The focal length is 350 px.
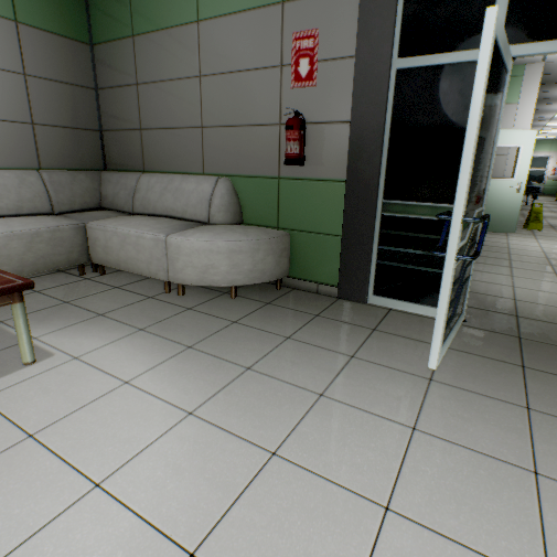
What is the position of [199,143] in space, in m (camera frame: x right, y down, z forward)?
(-0.88, -1.50, 3.94)

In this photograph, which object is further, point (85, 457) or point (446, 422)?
point (446, 422)

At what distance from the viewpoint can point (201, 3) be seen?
3.50 metres

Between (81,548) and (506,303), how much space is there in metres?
3.70

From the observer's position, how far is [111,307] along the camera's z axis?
3.13 m

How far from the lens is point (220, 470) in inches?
58.4

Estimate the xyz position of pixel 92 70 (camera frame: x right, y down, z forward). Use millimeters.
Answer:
(-2348, -2631, 4467)

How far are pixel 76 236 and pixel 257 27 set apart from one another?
277 centimetres

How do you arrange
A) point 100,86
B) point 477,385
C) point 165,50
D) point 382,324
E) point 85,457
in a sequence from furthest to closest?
point 100,86 → point 165,50 → point 382,324 → point 477,385 → point 85,457

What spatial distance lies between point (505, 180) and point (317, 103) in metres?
5.83

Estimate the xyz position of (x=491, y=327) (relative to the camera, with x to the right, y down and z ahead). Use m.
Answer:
(1.77, 0.40, 2.89)

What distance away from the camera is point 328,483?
4.69 feet

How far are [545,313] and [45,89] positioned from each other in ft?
18.9

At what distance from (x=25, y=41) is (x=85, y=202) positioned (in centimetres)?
175

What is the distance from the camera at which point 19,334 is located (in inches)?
84.7

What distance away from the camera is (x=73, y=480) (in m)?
1.43

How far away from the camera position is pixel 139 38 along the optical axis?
4.01 m

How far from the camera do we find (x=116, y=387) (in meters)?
2.01

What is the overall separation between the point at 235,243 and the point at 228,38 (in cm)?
205

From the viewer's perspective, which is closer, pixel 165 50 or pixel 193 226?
pixel 193 226

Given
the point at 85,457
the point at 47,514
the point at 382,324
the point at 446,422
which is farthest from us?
the point at 382,324

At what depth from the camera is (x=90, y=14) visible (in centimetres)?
432

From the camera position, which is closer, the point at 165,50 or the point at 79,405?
the point at 79,405
